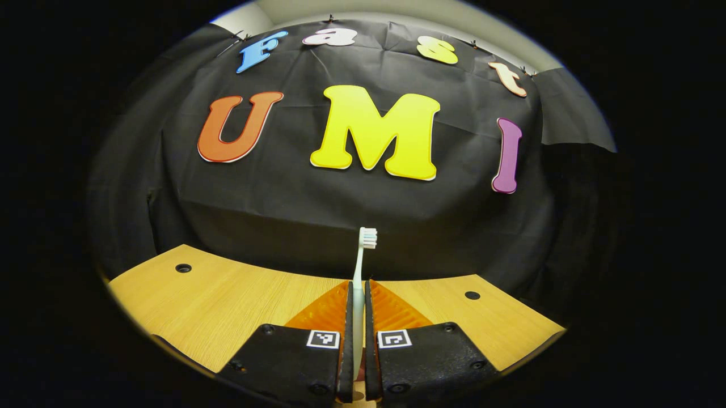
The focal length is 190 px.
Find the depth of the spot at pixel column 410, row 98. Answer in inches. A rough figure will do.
17 inches
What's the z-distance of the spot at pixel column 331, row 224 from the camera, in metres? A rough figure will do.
0.44 metres
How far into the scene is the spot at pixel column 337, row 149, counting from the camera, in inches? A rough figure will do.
17 inches
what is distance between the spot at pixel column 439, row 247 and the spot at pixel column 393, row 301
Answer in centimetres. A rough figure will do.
44 centimetres
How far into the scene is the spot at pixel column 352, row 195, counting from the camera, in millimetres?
433 millimetres
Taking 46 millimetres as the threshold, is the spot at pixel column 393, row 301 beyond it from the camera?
Yes
